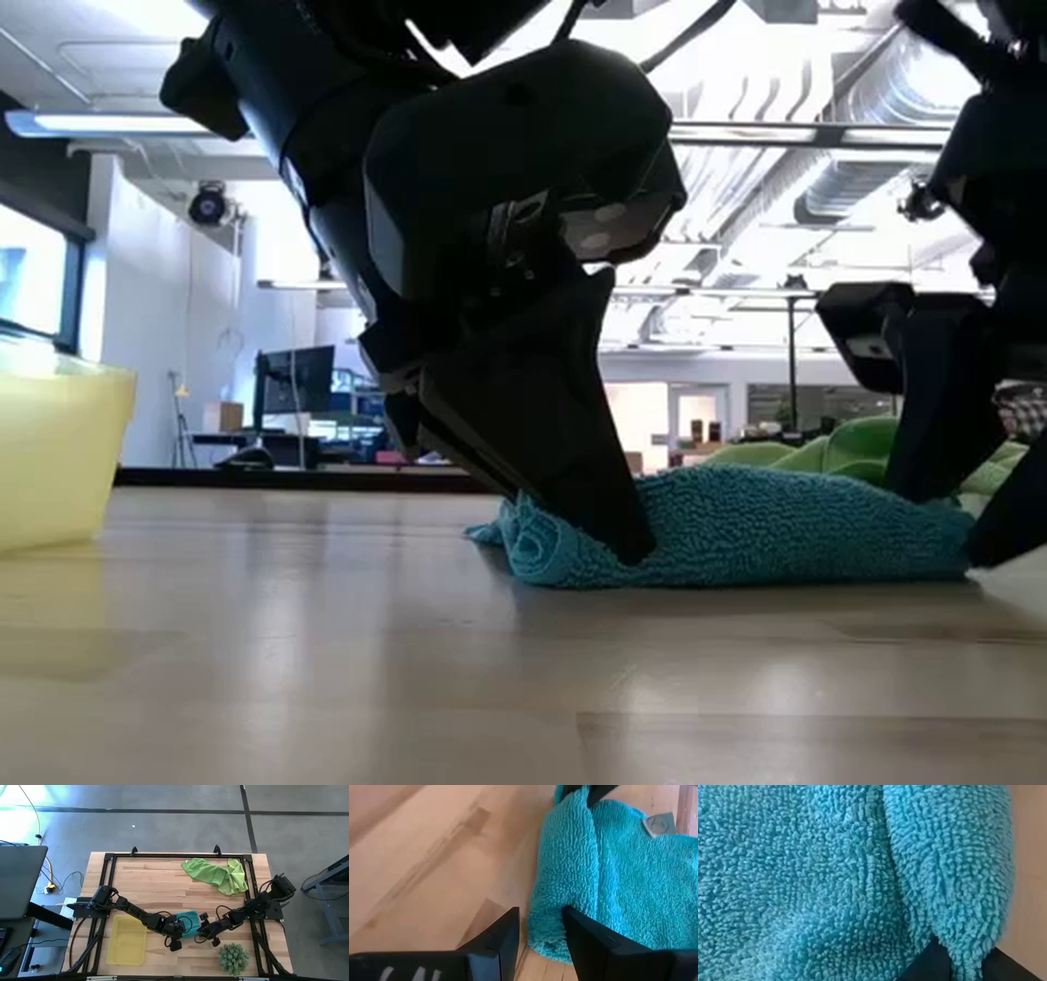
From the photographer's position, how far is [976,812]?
9.5 cm

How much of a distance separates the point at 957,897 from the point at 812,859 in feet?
0.157

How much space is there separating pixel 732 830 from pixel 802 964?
48 mm

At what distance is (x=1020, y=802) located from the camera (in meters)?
0.105

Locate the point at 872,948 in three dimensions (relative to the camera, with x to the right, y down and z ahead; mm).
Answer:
(0, 20, 102)

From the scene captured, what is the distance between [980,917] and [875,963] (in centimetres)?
3.5

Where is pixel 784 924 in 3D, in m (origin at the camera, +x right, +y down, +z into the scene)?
(-0.026, 0.013, 0.108)

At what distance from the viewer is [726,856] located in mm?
112

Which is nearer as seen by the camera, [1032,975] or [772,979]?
[1032,975]

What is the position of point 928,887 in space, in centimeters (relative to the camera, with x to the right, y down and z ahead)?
(1.6, 0.1, 9.5)

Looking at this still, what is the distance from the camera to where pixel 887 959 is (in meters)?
0.102

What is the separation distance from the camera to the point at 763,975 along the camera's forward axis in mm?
102

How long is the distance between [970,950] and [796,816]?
0.233 feet

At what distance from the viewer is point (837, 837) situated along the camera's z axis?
10.9 cm

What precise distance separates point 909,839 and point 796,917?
4.2 centimetres

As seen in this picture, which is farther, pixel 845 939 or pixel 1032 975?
pixel 845 939

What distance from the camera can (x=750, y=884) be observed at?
0.110 metres

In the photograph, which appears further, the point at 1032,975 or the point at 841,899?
the point at 841,899

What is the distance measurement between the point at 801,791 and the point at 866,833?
2.8 cm

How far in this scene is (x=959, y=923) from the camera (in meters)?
0.088

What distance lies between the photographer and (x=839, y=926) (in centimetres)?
10.2
